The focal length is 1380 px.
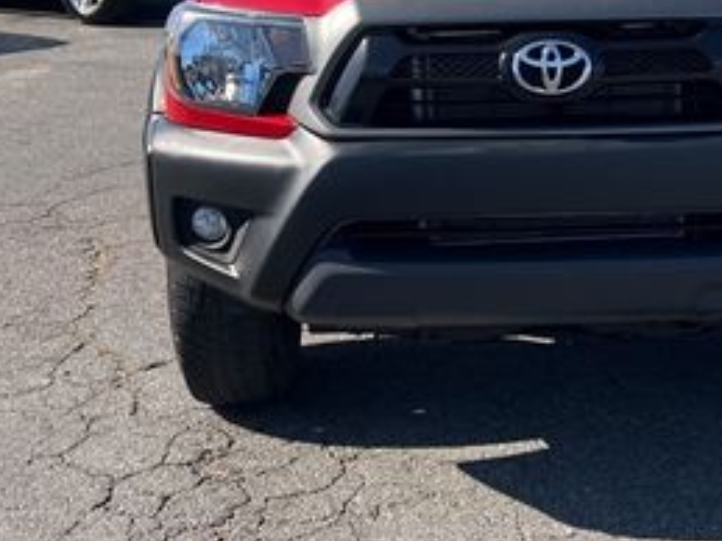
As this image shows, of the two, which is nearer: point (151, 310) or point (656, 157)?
point (656, 157)

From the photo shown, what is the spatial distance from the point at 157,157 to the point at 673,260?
4.09ft

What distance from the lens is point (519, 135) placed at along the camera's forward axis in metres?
3.03

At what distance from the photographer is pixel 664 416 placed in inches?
151

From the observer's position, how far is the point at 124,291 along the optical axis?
5.16m

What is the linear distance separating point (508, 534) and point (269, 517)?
0.58 meters

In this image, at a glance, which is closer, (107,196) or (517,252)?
(517,252)

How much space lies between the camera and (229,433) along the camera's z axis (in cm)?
392

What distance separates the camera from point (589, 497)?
345 cm

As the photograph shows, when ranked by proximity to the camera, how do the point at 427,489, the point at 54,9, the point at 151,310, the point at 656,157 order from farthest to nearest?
the point at 54,9, the point at 151,310, the point at 427,489, the point at 656,157

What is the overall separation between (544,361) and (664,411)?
50cm

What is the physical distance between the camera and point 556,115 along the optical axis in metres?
3.08

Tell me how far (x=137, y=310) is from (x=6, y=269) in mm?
815

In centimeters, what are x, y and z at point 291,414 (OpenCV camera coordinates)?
(-19, 40, 400)

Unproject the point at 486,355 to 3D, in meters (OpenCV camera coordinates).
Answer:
(0.39, 0.26, 4.34)

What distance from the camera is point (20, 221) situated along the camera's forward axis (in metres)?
6.14

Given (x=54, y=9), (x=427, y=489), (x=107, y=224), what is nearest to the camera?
(x=427, y=489)

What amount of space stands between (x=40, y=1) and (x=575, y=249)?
40.9ft

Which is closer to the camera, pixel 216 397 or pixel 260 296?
pixel 260 296

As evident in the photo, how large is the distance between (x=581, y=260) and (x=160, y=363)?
1.81 metres

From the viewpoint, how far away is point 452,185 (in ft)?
9.89

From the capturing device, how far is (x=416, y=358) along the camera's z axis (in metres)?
4.35

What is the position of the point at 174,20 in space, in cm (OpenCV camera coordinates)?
(-47, -63, 352)
